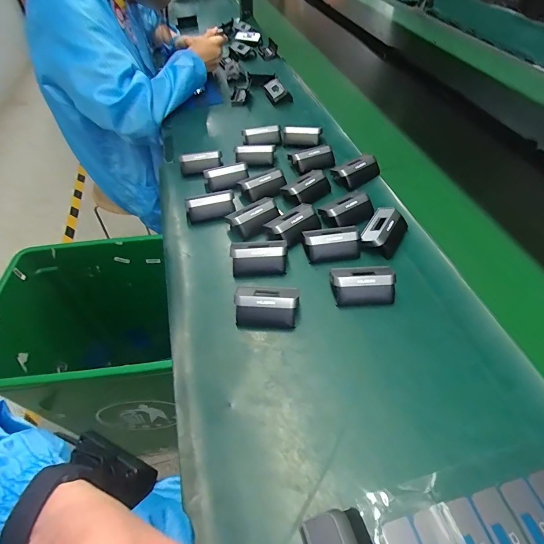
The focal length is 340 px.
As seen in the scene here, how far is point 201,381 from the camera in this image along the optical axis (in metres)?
0.35

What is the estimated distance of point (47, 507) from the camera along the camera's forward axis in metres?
0.21

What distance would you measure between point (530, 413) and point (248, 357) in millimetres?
273

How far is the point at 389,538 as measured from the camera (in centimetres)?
26.7

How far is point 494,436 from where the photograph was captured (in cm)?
31.1

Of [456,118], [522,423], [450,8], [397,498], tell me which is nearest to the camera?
[397,498]

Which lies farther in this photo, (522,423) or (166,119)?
(166,119)

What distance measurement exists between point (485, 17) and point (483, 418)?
1.58 meters

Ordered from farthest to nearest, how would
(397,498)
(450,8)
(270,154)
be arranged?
(450,8), (270,154), (397,498)

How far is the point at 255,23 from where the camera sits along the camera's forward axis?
46.89 inches

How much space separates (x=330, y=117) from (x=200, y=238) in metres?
0.44

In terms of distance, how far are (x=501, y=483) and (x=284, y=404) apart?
0.19 meters

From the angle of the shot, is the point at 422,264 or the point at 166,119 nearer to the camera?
the point at 422,264

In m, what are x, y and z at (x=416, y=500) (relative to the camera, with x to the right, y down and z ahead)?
(0.119, 0.187, 0.283)

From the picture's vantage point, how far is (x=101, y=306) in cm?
86.8

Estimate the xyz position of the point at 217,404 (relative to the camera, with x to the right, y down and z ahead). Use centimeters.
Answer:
(-5.3, 12.9, 33.6)

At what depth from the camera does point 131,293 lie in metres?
0.84

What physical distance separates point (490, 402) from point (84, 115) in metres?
0.89

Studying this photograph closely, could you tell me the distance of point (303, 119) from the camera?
74.6 cm

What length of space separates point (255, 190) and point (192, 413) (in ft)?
1.12

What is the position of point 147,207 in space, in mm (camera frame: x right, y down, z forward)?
(-324, -169, 900)

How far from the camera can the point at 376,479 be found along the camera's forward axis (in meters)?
0.29
